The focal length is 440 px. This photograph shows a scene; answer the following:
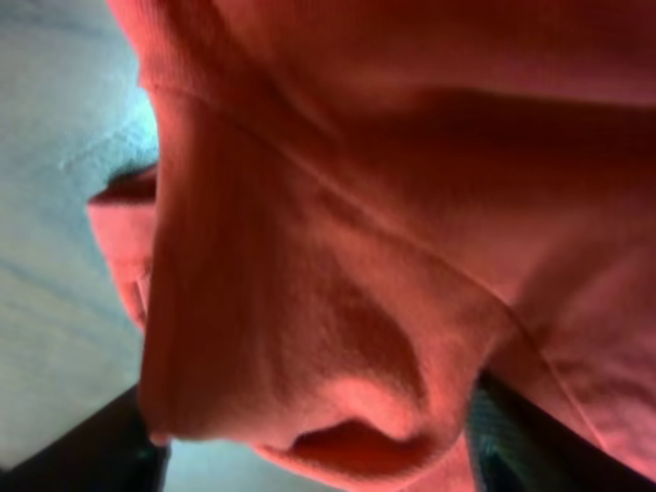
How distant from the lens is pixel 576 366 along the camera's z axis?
8.9 centimetres

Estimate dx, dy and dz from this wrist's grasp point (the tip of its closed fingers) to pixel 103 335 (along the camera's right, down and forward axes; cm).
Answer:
(-6.5, -0.7, 3.7)

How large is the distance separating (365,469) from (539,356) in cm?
4.1

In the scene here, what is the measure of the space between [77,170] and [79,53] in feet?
0.088

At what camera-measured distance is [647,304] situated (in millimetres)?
85

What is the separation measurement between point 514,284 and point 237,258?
0.164 feet

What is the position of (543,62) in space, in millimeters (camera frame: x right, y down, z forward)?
(33, -28, 68)

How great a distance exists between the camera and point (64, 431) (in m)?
0.165

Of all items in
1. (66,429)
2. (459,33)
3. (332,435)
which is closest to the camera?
(459,33)

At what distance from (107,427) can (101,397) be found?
0.092m

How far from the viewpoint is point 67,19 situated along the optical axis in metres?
0.082

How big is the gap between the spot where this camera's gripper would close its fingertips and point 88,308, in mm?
75

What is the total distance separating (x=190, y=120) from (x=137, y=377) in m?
0.102

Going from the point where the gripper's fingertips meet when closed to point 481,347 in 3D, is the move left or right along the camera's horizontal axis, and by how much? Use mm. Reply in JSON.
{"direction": "right", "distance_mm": 32}

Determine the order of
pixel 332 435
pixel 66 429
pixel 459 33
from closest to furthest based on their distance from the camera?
1. pixel 459 33
2. pixel 332 435
3. pixel 66 429

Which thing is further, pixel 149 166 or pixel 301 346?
pixel 149 166

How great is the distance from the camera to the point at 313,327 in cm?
7.8

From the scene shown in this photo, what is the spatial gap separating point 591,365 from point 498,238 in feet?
0.118

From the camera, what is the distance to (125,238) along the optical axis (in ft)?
0.331

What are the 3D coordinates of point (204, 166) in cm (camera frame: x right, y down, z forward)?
(-2.1, -1.3, 7.3)

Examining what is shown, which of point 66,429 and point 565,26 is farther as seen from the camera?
point 66,429

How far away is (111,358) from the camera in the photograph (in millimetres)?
138

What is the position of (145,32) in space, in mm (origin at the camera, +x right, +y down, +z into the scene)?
(-30, -35, 71)

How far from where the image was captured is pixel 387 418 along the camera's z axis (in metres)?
0.084

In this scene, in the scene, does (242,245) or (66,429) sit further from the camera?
(66,429)

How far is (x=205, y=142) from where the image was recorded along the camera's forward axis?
0.073 meters

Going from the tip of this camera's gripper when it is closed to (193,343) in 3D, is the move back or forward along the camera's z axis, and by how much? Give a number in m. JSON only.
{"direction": "back", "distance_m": 0.020}
